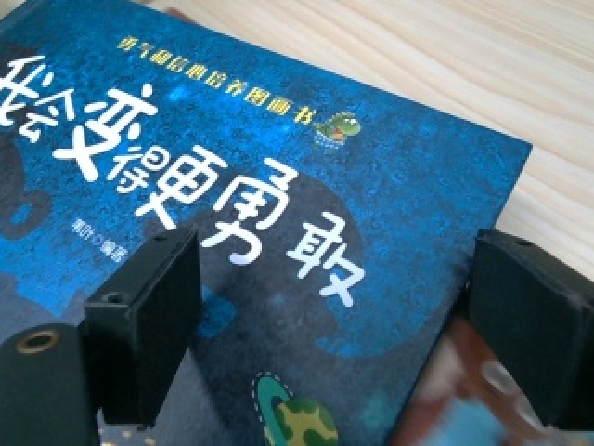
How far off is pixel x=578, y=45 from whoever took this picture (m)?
about 0.182 meters

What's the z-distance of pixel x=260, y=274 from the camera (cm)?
about 9.8 centimeters

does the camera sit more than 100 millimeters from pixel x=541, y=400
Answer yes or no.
no

